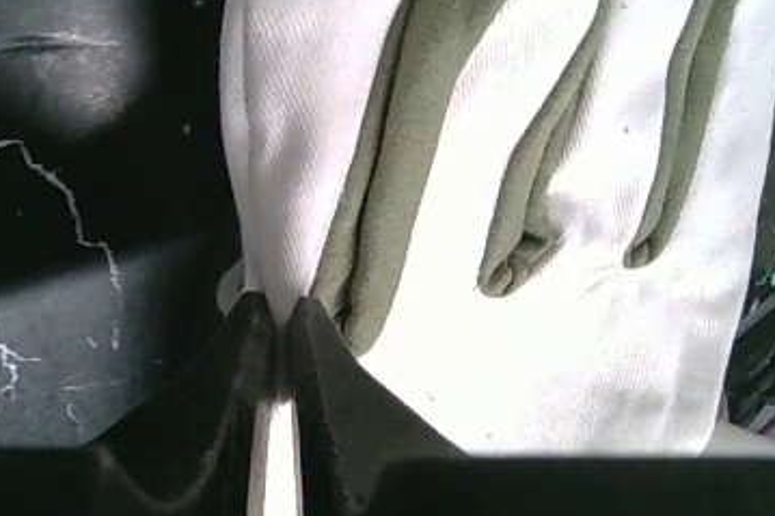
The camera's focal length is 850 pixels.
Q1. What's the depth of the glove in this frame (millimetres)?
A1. 147mm

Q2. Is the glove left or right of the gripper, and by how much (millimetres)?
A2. 38mm right

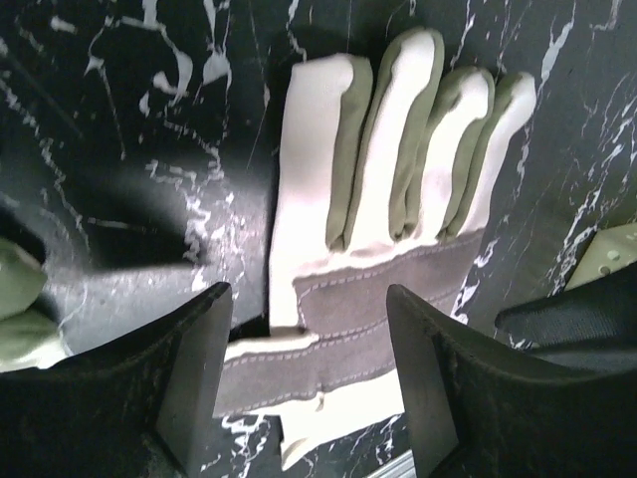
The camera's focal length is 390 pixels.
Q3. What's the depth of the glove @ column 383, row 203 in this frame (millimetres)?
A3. 165mm

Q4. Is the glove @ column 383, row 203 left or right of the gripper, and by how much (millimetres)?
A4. 31mm right

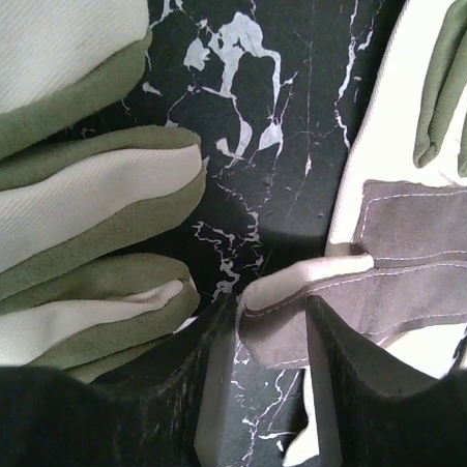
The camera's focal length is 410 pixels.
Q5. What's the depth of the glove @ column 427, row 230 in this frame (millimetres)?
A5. 185mm

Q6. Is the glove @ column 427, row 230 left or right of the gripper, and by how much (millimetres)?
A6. 71mm right

